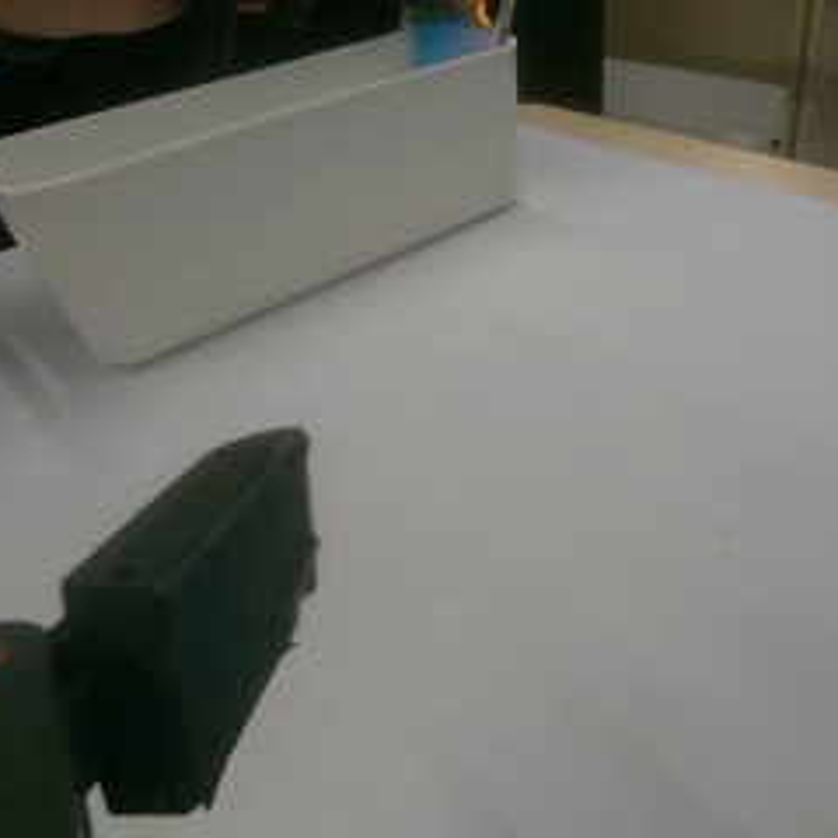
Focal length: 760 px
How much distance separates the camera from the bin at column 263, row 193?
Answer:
about 36.0 centimetres
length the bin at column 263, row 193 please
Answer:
about 25.3 centimetres
